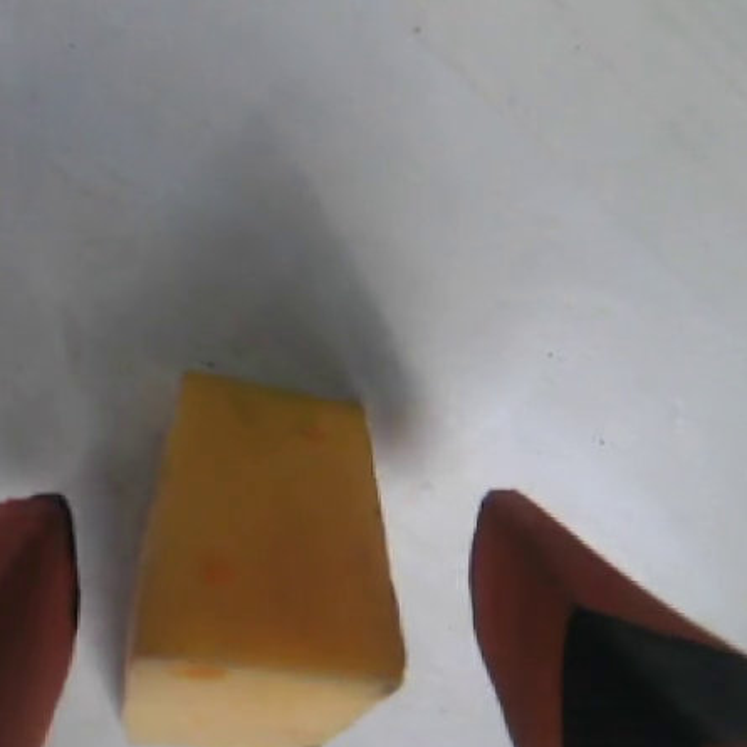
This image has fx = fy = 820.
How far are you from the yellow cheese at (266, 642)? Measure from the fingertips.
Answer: 2.1 cm away.
